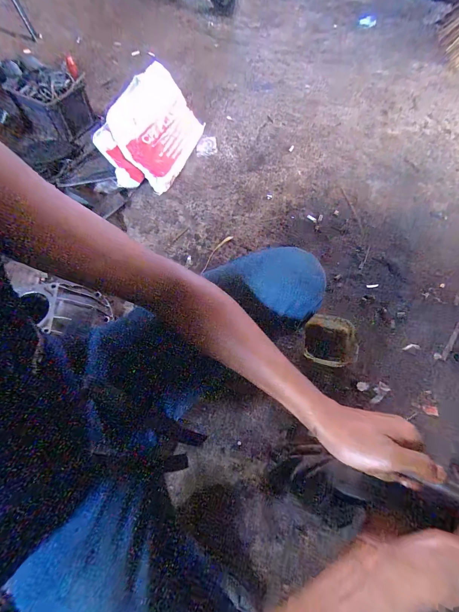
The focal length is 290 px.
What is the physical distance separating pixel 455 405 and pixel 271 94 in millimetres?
1625

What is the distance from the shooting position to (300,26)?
5.999ft

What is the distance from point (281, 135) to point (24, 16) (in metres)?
1.949

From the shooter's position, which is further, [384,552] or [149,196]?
[149,196]

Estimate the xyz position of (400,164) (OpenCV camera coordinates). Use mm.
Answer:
(711, -589, 1186)

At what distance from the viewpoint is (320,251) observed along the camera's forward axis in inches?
40.58

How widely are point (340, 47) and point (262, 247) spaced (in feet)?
5.312

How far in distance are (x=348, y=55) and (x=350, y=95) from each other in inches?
23.92

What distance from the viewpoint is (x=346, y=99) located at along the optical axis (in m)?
1.436

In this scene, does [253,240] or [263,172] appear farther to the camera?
[263,172]

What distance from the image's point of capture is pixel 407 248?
1009 mm

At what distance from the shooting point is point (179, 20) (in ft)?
6.381

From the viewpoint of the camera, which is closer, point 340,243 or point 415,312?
point 415,312

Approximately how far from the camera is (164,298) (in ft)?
1.083

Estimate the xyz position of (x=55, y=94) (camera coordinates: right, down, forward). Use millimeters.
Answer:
(-754, -920, 1241)

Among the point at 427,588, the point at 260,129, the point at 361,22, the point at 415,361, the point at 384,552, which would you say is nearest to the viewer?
the point at 427,588

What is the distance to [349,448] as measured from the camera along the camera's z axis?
0.910 feet

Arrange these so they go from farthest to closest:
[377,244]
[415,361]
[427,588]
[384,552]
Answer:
[377,244] > [415,361] > [384,552] > [427,588]

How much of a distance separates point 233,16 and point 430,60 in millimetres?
1281

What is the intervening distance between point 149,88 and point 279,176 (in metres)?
0.641

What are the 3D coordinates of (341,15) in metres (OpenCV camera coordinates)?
(0.720, -1.872, 1.842)

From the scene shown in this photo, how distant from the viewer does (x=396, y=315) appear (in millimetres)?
896

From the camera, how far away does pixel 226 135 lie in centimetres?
134.0
